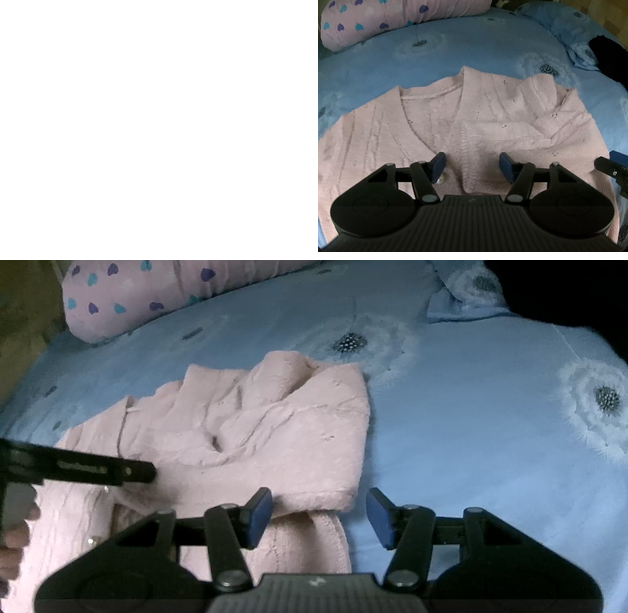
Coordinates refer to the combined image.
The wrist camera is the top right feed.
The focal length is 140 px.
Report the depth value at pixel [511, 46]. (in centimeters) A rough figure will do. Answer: 36 centimeters
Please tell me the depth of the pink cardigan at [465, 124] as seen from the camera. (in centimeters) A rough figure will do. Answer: 18 centimeters
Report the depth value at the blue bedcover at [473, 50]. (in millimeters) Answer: 345 millimeters
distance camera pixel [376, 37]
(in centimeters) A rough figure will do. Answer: 46 centimeters
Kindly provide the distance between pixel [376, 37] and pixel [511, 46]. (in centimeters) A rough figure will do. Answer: 57 centimeters
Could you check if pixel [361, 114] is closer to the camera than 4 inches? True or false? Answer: False
